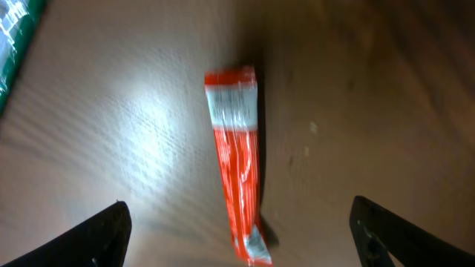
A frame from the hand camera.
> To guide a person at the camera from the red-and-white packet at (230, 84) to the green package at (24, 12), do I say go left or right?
left
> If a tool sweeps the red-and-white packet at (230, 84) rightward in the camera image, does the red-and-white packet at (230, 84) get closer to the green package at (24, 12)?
no
